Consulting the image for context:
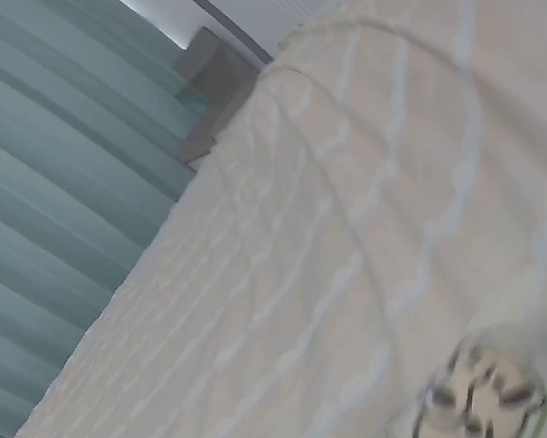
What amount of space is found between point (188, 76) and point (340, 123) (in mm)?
1069

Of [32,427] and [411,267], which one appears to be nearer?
[411,267]

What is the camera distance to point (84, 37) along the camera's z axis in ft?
3.61

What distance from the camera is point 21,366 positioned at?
3.109ft

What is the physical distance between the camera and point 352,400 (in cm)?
21.5

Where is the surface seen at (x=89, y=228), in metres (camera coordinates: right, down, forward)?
(-0.651, 0.014, 1.103)

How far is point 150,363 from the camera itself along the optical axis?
0.45 m

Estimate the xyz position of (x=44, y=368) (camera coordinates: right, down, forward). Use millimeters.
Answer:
(-855, 551, 996)

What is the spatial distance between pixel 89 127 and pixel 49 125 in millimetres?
146

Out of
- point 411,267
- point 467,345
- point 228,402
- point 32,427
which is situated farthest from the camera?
point 32,427

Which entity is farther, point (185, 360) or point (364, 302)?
point (185, 360)

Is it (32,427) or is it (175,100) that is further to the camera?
(175,100)

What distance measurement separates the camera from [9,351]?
92.5 cm

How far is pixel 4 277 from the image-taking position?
92.9cm

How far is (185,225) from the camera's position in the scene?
742mm

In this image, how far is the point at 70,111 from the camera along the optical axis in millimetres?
1077

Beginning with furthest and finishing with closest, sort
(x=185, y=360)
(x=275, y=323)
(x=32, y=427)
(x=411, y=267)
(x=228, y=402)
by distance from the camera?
1. (x=32, y=427)
2. (x=185, y=360)
3. (x=275, y=323)
4. (x=228, y=402)
5. (x=411, y=267)

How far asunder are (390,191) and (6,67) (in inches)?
51.18

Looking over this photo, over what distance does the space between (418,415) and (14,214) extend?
4.106ft

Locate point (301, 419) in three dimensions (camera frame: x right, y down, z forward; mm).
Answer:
(28, 146, 231)

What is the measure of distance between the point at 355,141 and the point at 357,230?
0.351 feet

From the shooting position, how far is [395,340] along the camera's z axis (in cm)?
22.1

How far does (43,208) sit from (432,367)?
1216 millimetres
